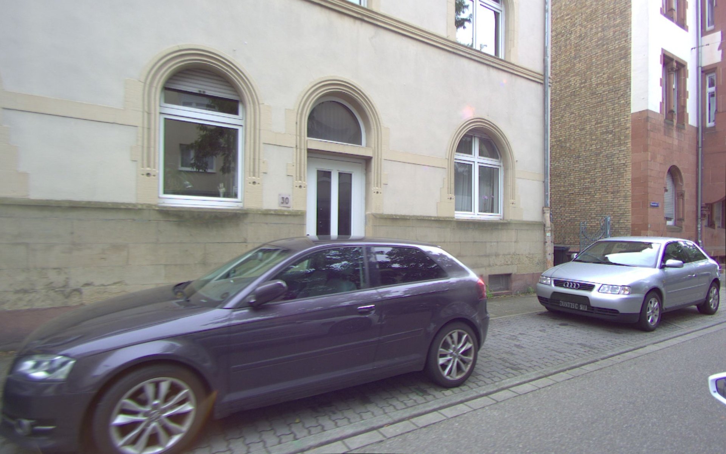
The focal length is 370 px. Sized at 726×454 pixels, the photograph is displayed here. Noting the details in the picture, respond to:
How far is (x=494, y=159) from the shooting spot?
913 cm

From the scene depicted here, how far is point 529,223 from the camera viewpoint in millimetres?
9344

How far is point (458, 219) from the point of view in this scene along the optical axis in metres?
8.08

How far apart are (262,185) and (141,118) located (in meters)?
1.81

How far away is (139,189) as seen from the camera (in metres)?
5.03

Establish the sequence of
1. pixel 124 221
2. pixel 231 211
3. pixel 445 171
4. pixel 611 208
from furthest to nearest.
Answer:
pixel 611 208, pixel 445 171, pixel 231 211, pixel 124 221

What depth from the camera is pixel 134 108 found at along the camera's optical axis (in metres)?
5.05

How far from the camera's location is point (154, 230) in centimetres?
506

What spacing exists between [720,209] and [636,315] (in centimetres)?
1614

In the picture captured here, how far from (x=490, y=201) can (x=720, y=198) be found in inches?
575

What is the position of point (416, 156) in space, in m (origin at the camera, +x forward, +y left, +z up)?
(7.52, -1.03, 1.42)

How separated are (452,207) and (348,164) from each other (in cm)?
274

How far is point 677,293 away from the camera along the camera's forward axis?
7314 mm

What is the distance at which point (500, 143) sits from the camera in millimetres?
8920

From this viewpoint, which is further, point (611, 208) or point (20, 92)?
point (611, 208)

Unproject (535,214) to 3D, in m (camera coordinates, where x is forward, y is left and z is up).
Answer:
(9.62, -4.40, 0.37)

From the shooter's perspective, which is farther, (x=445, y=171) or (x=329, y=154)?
(x=445, y=171)

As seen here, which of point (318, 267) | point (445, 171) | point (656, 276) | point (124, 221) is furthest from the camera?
point (445, 171)

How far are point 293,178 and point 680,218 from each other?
50.6 ft

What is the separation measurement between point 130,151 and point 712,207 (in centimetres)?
2199

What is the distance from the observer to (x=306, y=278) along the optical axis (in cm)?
430

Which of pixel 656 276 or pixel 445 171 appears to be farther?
pixel 445 171

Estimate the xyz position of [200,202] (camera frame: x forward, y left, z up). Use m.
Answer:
(5.40, 2.40, 0.37)
